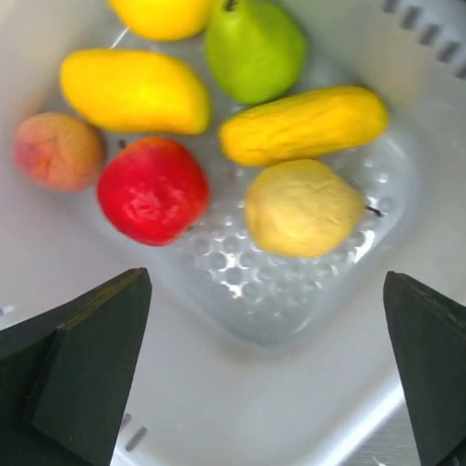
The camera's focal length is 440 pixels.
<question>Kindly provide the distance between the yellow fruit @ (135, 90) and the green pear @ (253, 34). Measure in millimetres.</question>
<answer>98</answer>
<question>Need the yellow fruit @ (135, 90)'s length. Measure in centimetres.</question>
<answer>11.1</answer>
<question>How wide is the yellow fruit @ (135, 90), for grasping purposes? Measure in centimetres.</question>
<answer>5.8</answer>
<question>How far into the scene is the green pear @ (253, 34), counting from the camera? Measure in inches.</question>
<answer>10.6</answer>
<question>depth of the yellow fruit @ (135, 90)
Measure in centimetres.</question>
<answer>31.0</answer>
